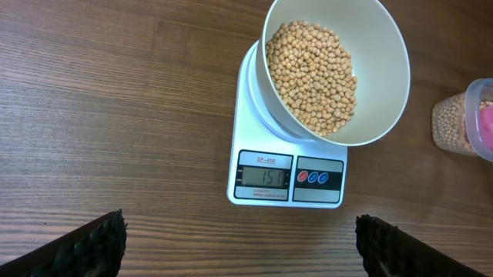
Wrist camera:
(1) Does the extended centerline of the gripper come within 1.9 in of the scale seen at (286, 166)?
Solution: no
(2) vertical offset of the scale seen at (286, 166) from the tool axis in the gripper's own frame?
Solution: down by 3.4 in
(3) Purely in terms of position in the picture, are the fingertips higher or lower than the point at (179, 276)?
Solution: higher
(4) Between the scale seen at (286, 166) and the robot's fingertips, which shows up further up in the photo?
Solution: the scale seen at (286, 166)
